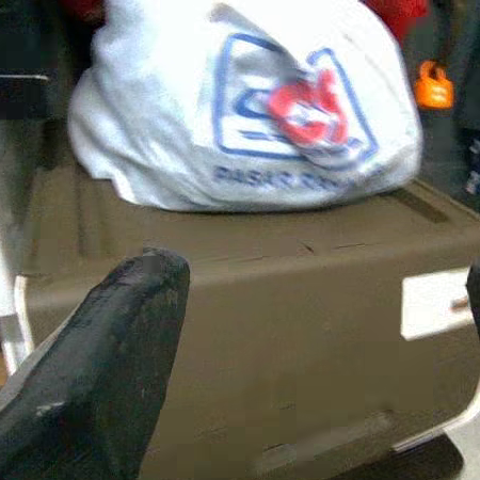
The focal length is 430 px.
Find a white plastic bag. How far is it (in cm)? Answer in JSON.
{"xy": [242, 106], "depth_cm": 36.1}
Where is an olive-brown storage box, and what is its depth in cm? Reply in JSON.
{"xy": [274, 351], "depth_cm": 32.3}
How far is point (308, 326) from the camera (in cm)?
33.1
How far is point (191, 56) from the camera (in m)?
0.342
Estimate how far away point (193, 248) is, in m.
0.340
